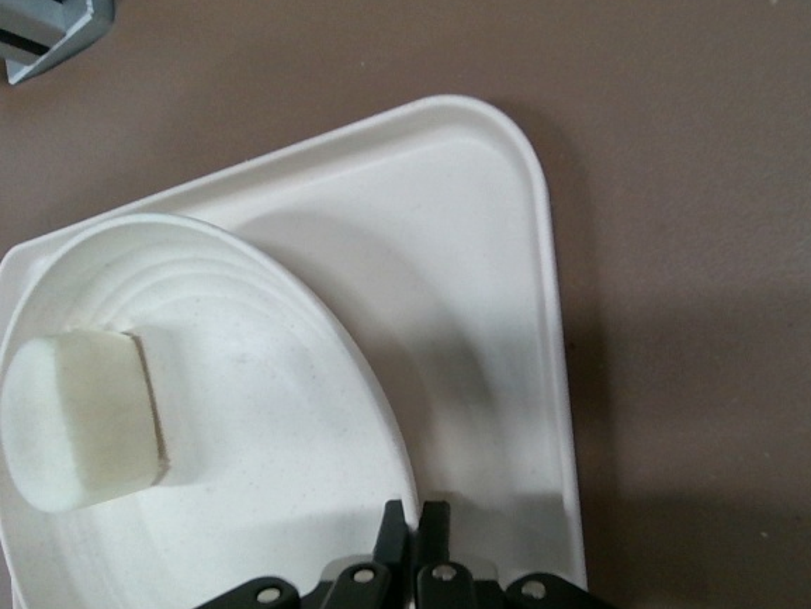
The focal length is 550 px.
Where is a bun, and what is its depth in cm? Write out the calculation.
Pixel: (78, 424)
Endpoints: (55, 335), (96, 504)
Span in the image = √((96 - 55)² + (504 - 335)²) = 174 px
Physical span ≈ 5.9 cm
Depth = focal length × physical span / span in the image = 550 × 5.9 / 174 = 18.6 cm
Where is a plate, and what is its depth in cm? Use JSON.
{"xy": [266, 415], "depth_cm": 18.5}
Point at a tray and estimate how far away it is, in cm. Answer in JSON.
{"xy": [464, 245], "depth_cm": 16.3}
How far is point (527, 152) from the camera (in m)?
0.149
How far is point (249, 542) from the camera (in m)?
0.193
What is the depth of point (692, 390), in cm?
13.6
